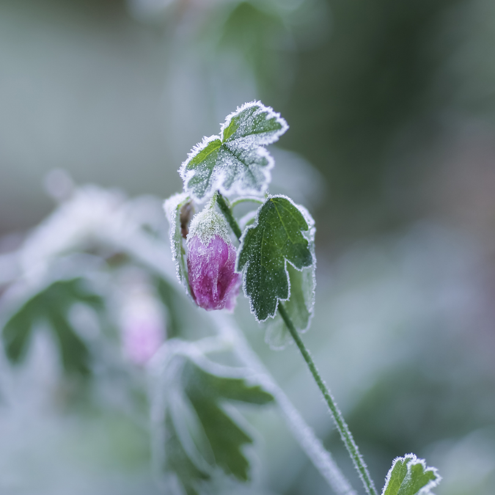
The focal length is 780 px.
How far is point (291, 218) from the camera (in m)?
0.144
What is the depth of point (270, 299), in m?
0.143
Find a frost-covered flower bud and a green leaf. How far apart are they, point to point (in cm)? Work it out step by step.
Frost-covered flower bud: pixel (212, 262), depth: about 14.8 cm
Green leaf: pixel (275, 254), depth: about 14.6 cm
Difference across the image: about 1.2 cm
Depth difference = 14.8 - 14.6 = 0.2 cm
Distance = sqrt(difference across the image^2 + depth difference^2) = sqrt(1.2^2 + 0.2^2) = 1.2 cm
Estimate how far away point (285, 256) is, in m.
0.146
